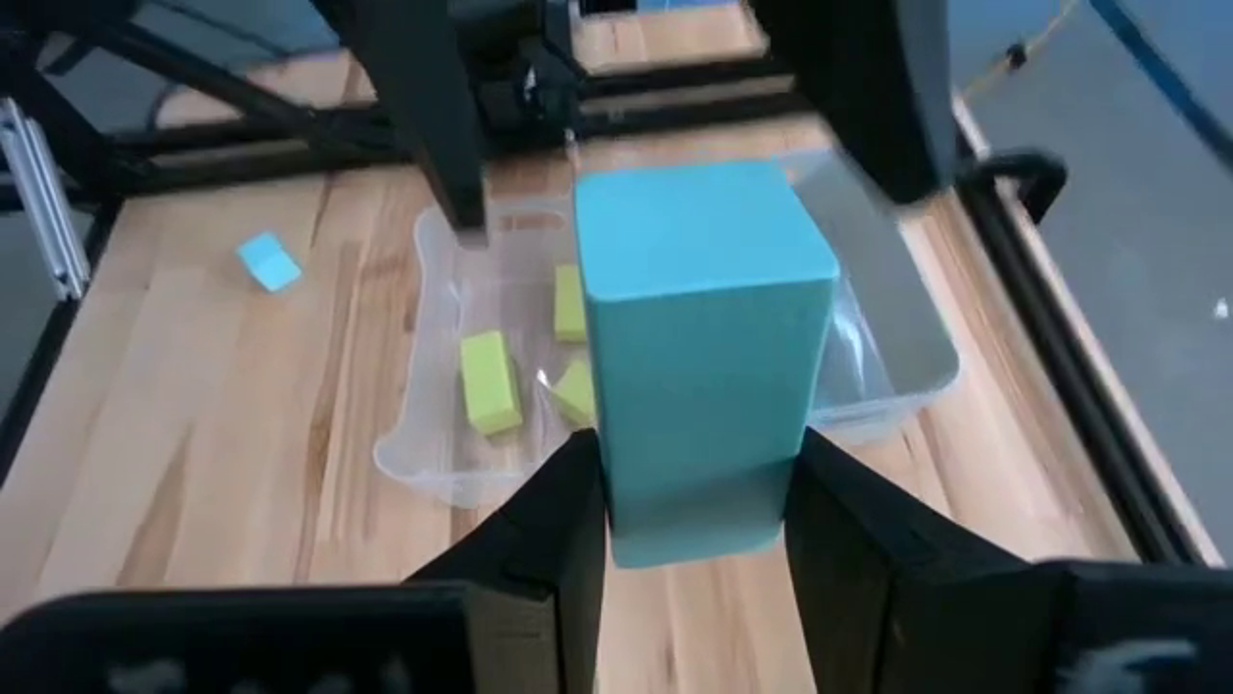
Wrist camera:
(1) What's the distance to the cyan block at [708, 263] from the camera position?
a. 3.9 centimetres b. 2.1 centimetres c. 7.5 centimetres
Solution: c
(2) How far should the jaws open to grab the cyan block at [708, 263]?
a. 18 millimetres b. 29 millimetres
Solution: b
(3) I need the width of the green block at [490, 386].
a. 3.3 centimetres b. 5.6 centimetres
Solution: a
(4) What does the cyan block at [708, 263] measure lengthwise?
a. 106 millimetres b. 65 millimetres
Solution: b
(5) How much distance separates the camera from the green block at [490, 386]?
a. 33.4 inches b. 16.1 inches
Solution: b
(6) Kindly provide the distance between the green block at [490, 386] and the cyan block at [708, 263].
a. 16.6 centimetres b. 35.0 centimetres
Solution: b
